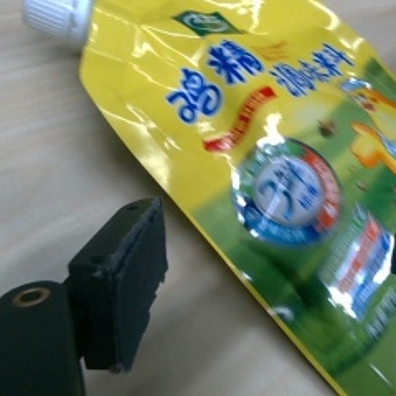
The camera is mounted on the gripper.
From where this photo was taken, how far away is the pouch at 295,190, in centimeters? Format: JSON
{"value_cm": 12.9}
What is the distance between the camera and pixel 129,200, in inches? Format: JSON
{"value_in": 5.5}
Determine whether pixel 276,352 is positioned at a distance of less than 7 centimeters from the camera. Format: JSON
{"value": false}
